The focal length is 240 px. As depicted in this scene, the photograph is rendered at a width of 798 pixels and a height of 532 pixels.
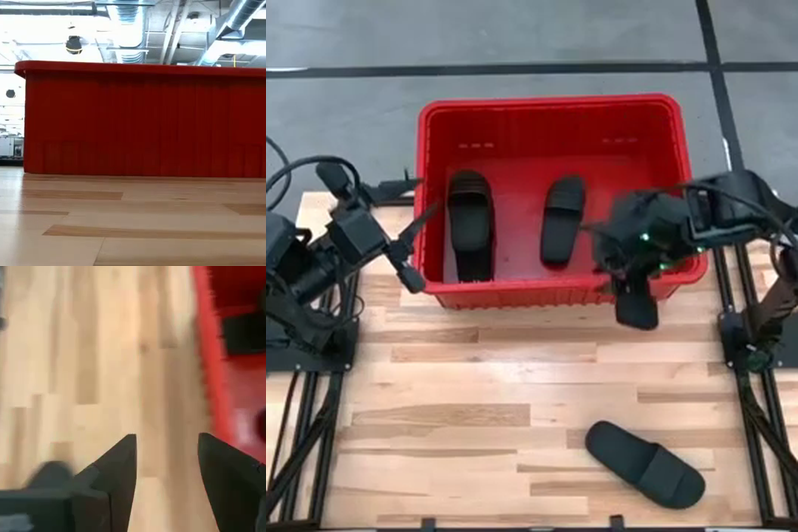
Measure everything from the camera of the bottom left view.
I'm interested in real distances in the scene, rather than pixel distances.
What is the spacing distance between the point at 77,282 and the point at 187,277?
25.9cm

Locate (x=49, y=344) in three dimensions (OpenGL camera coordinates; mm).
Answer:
(-182, 121, -537)

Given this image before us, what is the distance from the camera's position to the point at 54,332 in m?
0.543

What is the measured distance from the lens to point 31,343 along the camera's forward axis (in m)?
0.541

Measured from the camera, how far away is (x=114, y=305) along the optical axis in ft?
1.790

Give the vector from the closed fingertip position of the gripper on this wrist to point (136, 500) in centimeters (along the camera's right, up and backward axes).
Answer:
(-1.0, -17.1, -33.7)

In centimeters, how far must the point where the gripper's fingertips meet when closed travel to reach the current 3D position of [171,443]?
36.5

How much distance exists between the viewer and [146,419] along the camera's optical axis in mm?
478

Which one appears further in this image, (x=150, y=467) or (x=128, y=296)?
(x=128, y=296)

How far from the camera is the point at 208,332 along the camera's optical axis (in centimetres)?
29.5

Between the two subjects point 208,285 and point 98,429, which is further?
point 98,429

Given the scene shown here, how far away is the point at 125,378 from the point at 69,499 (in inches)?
18.53

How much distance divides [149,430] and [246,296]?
1.085 feet

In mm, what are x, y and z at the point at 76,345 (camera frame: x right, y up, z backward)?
(-123, 117, -531)

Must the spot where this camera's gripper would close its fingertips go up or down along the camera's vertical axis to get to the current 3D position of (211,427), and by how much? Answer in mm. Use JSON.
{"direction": "down", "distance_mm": 37}

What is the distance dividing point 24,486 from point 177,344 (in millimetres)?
418

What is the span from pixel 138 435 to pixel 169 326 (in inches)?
9.62

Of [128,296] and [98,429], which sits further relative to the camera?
[128,296]

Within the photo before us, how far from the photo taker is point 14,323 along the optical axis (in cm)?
55.7

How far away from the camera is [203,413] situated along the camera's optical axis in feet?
1.540

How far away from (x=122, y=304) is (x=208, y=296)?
0.910ft

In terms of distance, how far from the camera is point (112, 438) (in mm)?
476

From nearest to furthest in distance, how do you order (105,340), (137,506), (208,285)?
(208,285)
(137,506)
(105,340)

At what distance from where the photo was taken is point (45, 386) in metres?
0.514

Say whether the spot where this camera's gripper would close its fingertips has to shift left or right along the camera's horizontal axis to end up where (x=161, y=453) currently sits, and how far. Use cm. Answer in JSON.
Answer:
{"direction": "right", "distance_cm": 3.9}

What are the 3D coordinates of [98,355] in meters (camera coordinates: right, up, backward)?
(-0.073, 0.093, -0.520)

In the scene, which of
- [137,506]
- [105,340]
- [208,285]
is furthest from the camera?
[105,340]
